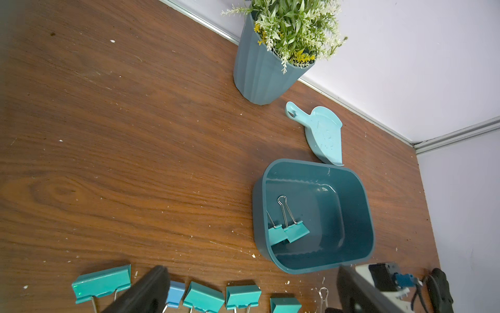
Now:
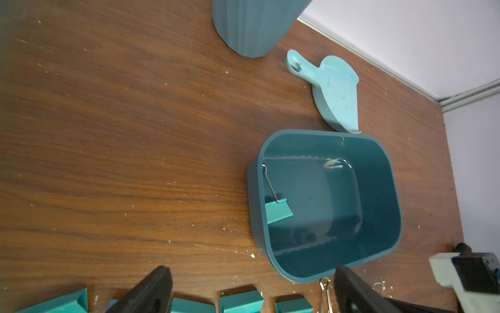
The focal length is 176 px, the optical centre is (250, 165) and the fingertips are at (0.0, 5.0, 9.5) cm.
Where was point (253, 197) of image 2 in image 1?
[258, 209]
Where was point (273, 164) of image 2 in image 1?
[274, 185]
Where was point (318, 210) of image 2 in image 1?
[308, 225]
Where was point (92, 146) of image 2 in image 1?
[144, 160]
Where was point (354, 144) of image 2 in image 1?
[337, 174]
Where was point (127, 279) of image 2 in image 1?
[159, 262]
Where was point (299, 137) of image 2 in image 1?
[293, 165]
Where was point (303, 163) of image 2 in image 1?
[297, 186]
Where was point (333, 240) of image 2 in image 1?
[319, 250]
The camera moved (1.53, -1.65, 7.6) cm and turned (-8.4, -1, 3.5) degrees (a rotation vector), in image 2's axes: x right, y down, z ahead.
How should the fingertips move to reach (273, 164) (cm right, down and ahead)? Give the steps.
Match in image 1: (274, 185)
Lens distortion: small
Without the rotation = (274, 185) rotated by (8.4, 1, -3.5) degrees = (277, 158)
Disparity in y = 158 - 164 = -6 px, too small to triangulate
Depth ≈ 27.3 cm
Right of the camera = (x - centre x) * depth / focal length = (273 - 250) * 27.3 / 176 = 3.6 cm
Down from the camera = (y - centre y) * depth / focal length = (164 - 165) * 27.3 / 176 = -0.2 cm
Offset = (right, down, depth) - fingertips = (3.6, -0.2, 27.3) - (0.0, 5.0, 9.5) = (3.6, -5.2, 17.8) cm
Is that point where the fingertips would close? no
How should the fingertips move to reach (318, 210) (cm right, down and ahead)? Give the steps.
Match in image 1: (308, 225)
Lens distortion: small, but non-square pixels can throw off triangulation
Depth ≈ 29.3 cm
Right of the camera ≈ 11.5 cm
Down from the camera ≈ 7.0 cm
Offset = (right, down, depth) - fingertips = (11.5, 7.0, 29.3) - (0.0, 5.0, 9.5) = (11.5, 2.0, 19.8) cm
Is that point where the fingertips would close? no
